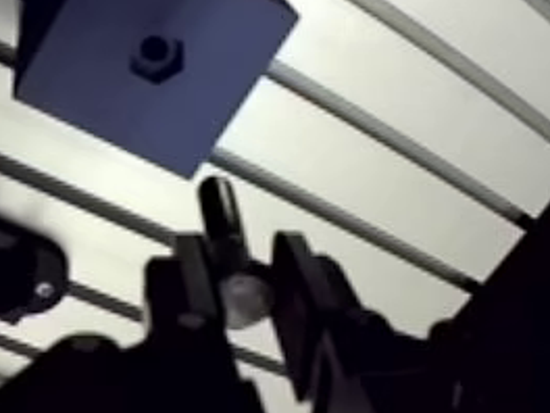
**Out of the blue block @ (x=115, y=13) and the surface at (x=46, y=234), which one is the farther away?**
The surface at (x=46, y=234).

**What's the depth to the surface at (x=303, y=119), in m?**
~0.378 meters.

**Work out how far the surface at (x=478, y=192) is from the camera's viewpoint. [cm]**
~44.0 centimeters.

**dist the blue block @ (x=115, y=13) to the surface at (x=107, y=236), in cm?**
~15.6 centimeters.

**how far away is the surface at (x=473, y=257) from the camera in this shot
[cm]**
~45.4 centimeters.

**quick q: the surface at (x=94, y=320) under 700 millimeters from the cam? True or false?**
True.

